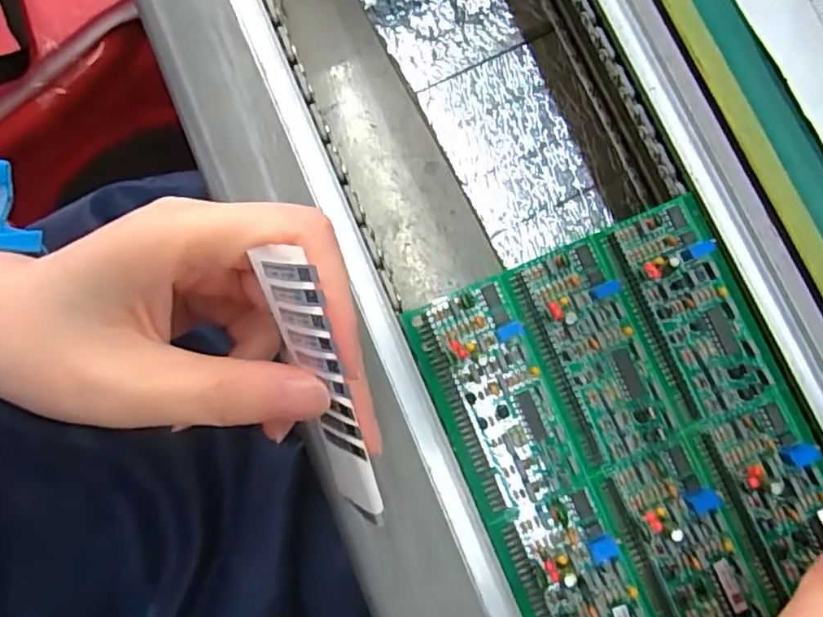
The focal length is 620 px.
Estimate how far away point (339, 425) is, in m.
0.168
